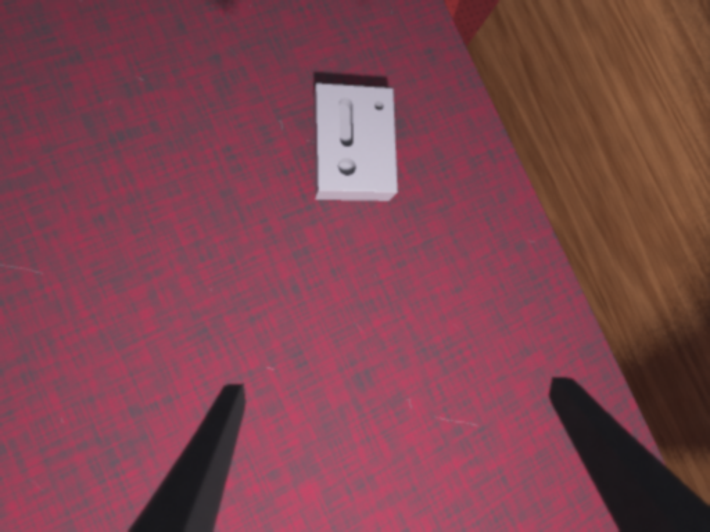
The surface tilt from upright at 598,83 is 0°.
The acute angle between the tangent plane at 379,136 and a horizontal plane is 0°.
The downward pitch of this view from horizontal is 77°.
